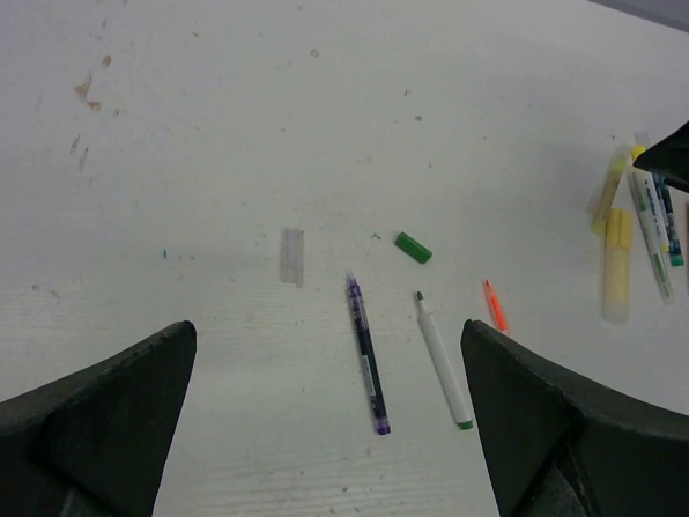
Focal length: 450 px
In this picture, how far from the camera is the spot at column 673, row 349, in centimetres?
~44.0 cm
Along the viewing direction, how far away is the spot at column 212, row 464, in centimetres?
~28.9 cm
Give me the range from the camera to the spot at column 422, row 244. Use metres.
~0.377 m
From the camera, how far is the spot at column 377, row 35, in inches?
~16.5 in
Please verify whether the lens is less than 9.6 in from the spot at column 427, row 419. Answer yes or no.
No
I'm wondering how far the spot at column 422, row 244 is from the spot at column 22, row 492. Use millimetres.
~330 mm
